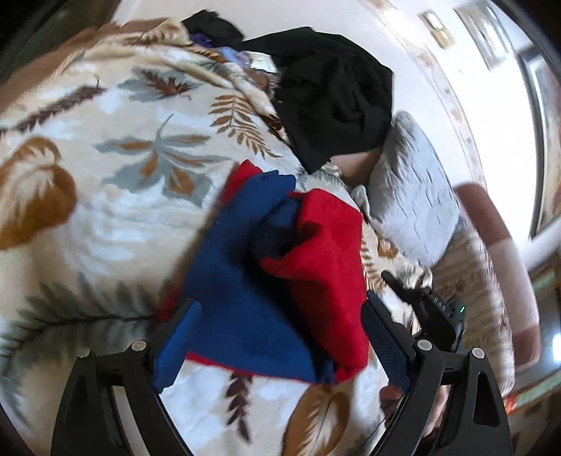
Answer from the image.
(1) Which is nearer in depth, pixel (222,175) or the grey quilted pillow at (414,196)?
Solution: pixel (222,175)
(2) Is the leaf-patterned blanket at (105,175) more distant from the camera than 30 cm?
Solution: no
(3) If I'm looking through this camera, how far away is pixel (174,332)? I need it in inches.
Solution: roughly 3.0 in
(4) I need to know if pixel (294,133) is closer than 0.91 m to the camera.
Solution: yes
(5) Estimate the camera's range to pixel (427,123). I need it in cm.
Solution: roughly 65.7 cm
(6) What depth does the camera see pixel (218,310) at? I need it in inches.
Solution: roughly 6.2 in
